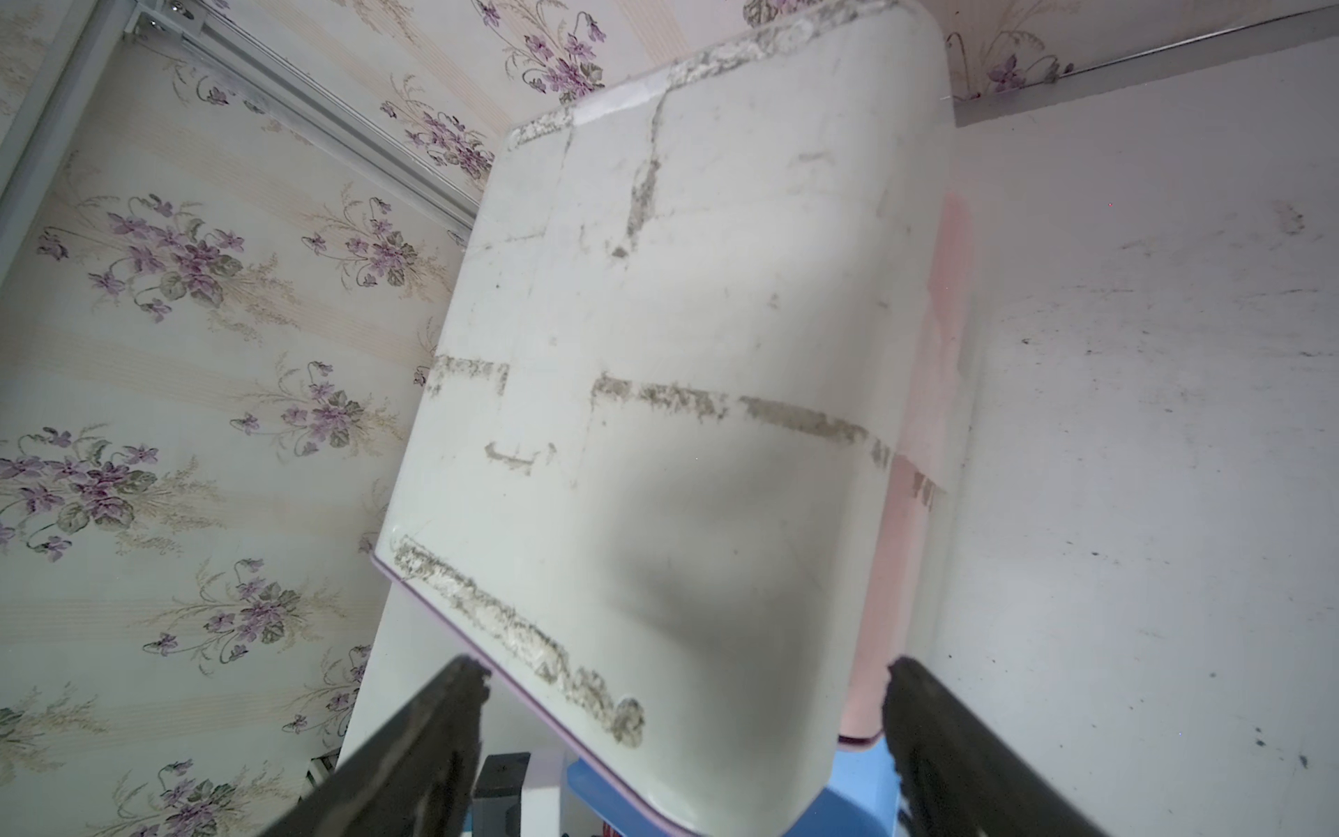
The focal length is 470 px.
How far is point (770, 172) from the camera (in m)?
0.12
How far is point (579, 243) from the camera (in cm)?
16.3
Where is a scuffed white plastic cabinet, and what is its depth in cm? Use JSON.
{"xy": [651, 325], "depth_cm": 13.3}
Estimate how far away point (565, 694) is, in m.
0.12
